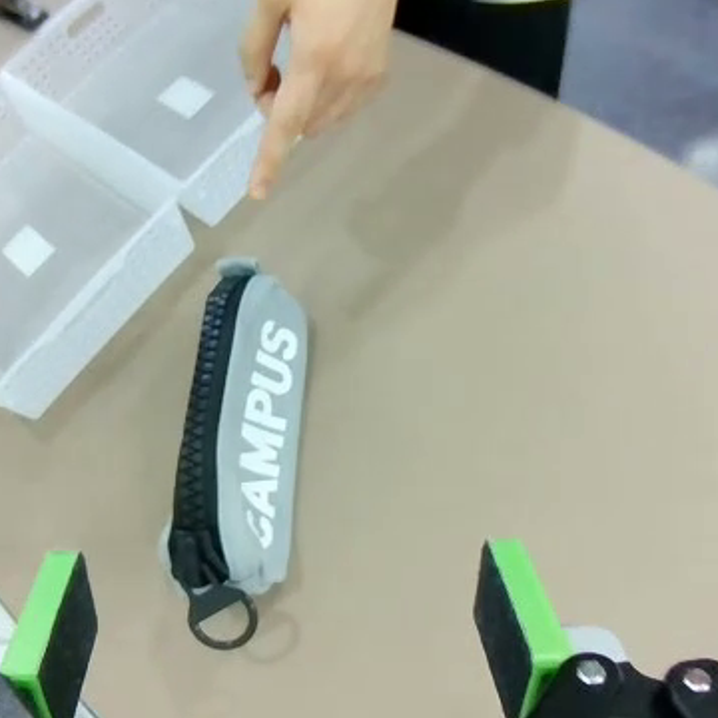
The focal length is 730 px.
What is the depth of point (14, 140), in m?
0.69
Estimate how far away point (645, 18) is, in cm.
169.0
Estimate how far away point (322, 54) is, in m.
0.37
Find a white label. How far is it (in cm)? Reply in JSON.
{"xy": [26, 248], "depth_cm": 63.3}
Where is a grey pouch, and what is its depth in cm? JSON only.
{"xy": [226, 541], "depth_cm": 40.7}
